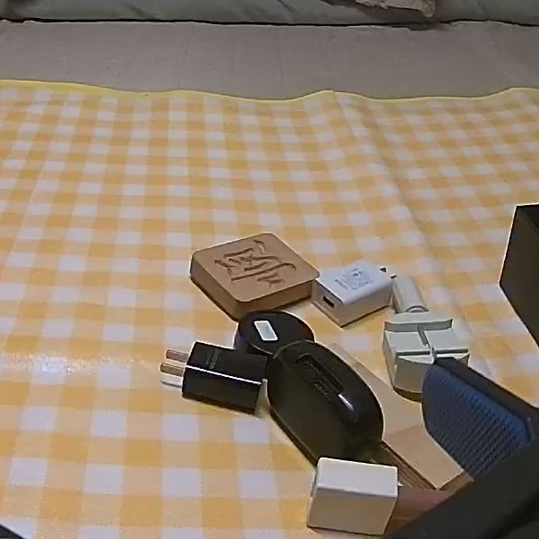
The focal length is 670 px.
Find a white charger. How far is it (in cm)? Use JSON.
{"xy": [352, 290], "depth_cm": 44.8}
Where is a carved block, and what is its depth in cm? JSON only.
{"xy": [253, 274], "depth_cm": 46.6}
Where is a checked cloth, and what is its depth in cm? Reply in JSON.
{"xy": [115, 180], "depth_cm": 60.7}
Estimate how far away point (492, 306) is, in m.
0.451
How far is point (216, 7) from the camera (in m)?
1.039
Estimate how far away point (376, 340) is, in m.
0.433
